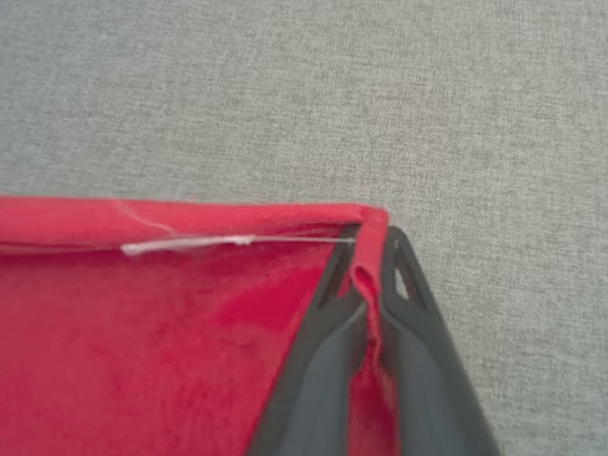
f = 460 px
[request] Need the camera-distance difference: pixel (539, 22) minus pixel (489, 379). I need it in mm. Use a full sentence.
[reply] Taking pixel (489, 379) as the reference, pixel (539, 22) is farther away by 39 millimetres.
[request] Need the camera-distance difference: pixel (135, 367) minus pixel (346, 305). I need it in mm. Use a full sentence.
[reply] Taking pixel (346, 305) as the reference, pixel (135, 367) is farther away by 69 millimetres.
[request] Need the camera-distance difference: pixel (74, 93) minus pixel (541, 360). I need it in mm. Use a full sentence.
[reply] Taking pixel (541, 360) as the reference, pixel (74, 93) is farther away by 60 millimetres.
[request] does pixel (483, 210) sit further than 250 millimetres away from the lens
[reply] nope
